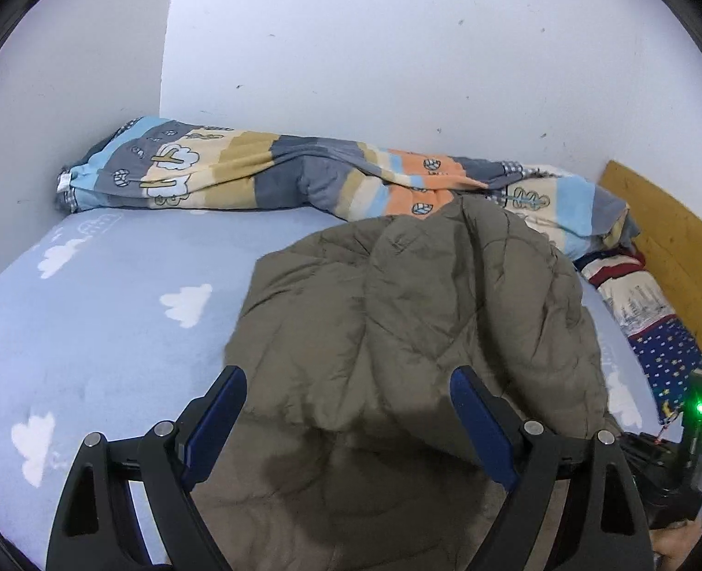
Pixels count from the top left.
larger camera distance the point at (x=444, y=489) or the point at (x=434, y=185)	The point at (x=434, y=185).
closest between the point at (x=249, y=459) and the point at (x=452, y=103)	The point at (x=249, y=459).
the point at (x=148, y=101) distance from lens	27 inches.
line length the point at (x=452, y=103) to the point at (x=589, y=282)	29 inches.
